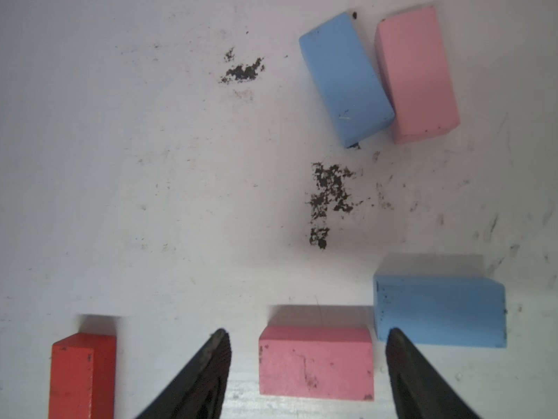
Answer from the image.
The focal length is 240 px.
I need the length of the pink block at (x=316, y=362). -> 6.0cm
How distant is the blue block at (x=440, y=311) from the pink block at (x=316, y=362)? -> 6.8cm
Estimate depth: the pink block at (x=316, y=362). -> 12.4cm
